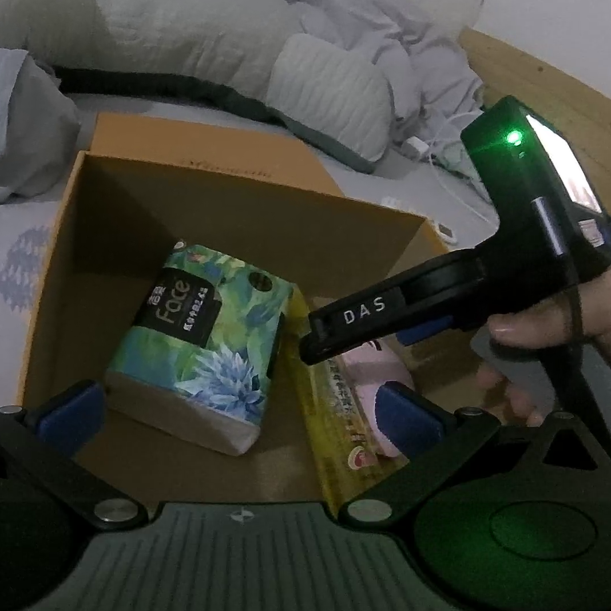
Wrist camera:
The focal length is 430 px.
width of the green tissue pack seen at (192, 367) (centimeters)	9.0
